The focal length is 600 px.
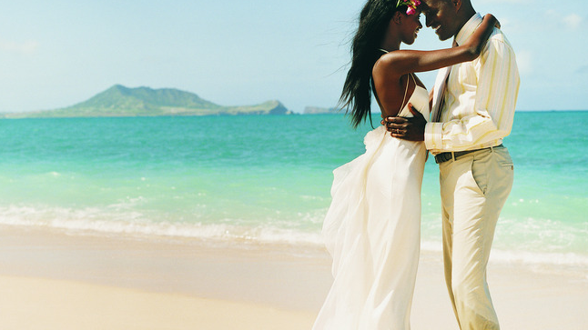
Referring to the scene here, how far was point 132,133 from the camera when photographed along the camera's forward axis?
42143 millimetres

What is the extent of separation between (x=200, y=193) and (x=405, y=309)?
9.26m

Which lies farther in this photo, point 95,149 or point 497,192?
point 95,149

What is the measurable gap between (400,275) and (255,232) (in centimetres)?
482

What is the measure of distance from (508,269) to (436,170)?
416 inches

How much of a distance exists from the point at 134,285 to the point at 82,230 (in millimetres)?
3158

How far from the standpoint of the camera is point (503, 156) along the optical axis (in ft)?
9.45

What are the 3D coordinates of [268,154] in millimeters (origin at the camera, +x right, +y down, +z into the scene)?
(-1092, -458, 25149)

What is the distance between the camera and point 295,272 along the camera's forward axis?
5426 millimetres

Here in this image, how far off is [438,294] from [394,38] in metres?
2.56

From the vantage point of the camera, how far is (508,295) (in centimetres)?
486

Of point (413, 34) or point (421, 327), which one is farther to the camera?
point (421, 327)

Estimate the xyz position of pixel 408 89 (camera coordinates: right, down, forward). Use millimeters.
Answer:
(537, -356, 2848)

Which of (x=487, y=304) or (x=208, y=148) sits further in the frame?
(x=208, y=148)

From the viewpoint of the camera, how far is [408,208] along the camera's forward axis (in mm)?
2794

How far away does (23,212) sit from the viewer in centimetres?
930

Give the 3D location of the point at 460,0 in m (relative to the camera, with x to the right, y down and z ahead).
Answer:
(0.80, -0.79, 2.91)

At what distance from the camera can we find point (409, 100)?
9.38 ft

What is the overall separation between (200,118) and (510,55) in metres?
72.9

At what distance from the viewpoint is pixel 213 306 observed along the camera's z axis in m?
4.36

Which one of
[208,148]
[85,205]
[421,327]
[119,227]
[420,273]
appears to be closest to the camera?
[421,327]

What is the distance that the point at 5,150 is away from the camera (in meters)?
28.1

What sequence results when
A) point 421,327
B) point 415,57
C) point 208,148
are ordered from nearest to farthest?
point 415,57 → point 421,327 → point 208,148
